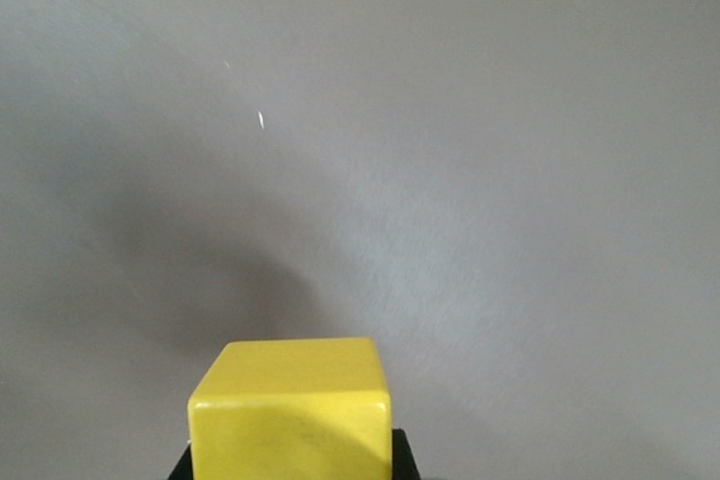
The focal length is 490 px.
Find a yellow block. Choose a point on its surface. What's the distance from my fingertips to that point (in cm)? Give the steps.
Where the fingertips would meet: at (300, 452), depth ~ 16.4 cm
Yellow block: at (292, 418), depth ~ 11.7 cm
Forward = object depth - fingertip depth = 11.7 - 16.4 = -4.7 cm
Right of the fingertips ~ 0.1 cm
Down from the fingertips ~ -2.5 cm
Distance = sqrt(forward**2 + right**2 + down**2) = sqrt((-4.7)**2 + 0.1**2 + (-2.5)**2) = 5.3 cm
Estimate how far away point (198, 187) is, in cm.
24.0
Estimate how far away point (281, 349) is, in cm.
15.2
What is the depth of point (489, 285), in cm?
25.4
